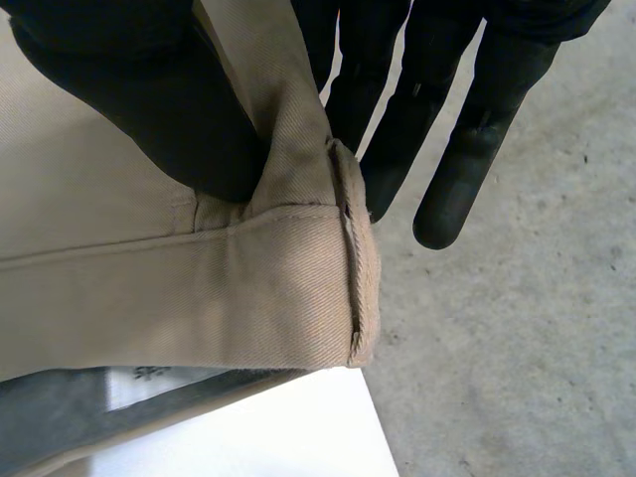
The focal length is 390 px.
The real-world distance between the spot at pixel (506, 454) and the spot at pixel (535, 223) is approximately 327 mm.
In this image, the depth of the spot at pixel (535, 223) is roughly 547 mm.
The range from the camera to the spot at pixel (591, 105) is 524 mm.
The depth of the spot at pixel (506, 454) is 543 mm.
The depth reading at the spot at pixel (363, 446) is 562 mm.
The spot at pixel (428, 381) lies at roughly 604 mm from the camera.
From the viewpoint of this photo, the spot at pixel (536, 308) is 538 mm away.
